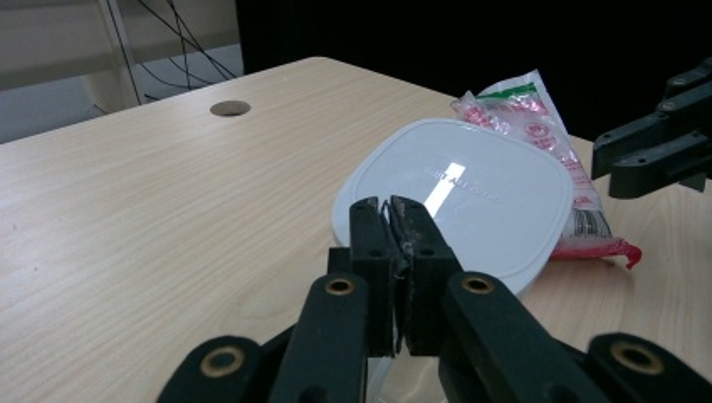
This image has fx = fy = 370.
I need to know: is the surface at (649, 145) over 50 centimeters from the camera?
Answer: No
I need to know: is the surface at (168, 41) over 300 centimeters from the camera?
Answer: No
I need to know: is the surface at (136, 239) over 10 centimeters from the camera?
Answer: Yes
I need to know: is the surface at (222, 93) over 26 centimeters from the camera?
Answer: Yes
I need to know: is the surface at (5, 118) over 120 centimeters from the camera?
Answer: Yes
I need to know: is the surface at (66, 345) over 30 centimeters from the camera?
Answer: No
